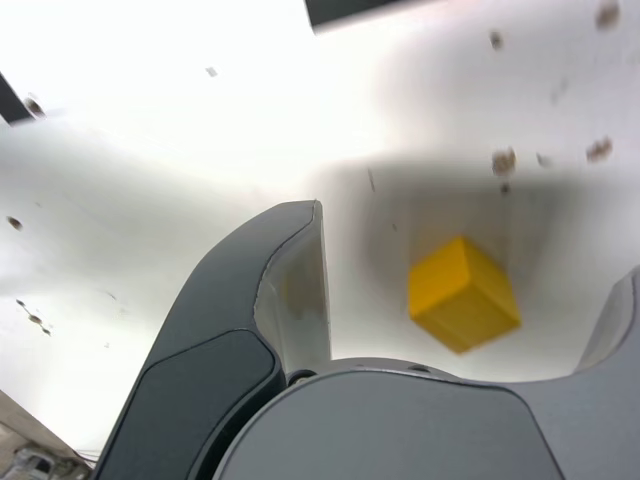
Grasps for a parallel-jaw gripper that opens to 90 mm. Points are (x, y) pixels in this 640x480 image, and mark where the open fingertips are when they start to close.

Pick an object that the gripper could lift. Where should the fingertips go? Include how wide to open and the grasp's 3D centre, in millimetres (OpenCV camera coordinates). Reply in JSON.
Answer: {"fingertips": [[389, 259], [523, 308]], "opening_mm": 83, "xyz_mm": [80, 25, 222]}

